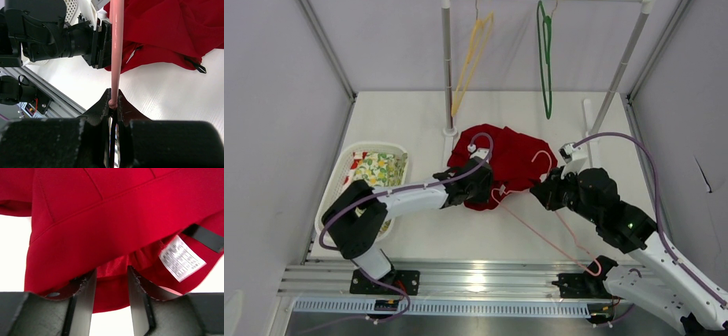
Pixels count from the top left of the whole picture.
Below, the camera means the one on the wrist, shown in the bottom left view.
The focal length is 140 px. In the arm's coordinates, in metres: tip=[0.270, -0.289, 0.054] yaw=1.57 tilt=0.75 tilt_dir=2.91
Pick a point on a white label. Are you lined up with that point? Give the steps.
White label: at (181, 258)
Where the gripper would land if lowered vertically: (105, 263)
Offset right in the picture ≈ 0.051 m
Offset up in the picture ≈ 0.017 m
Picture right, in the arm's axes = (cos(yaw), sin(yaw)) = (cos(1.57), sin(1.57)) = (0.001, 1.000)
Picture up, in the arm's axes = (-sin(yaw), cos(yaw)) = (-1.000, 0.001)
Move = offset right * picture right + offset up * picture up = 0.051 * (0.001, 1.000) + 0.017 * (-1.000, 0.001) = (-0.017, 0.051) m
Goal = tip + move = (0.270, -0.289) + (-0.017, 0.051) = (0.253, -0.238) m
Distance to move = sqrt((-0.017)^2 + 0.051^2) = 0.054 m
Lined up (within 0.02 m)? 0.054 >= 0.02, so no
